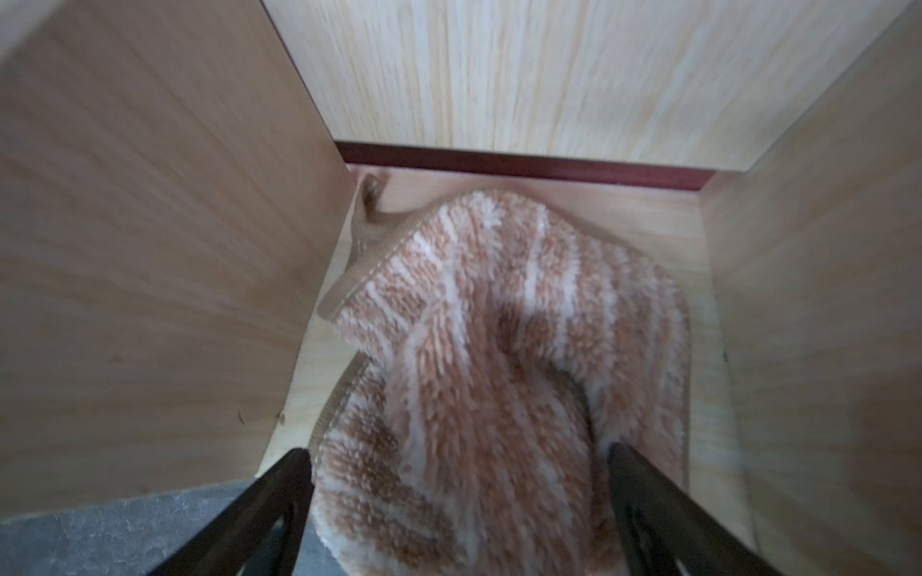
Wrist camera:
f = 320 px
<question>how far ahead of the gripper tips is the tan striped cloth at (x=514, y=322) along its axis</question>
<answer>about 30 millimeters</answer>
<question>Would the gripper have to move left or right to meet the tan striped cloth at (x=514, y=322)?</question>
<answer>right</answer>
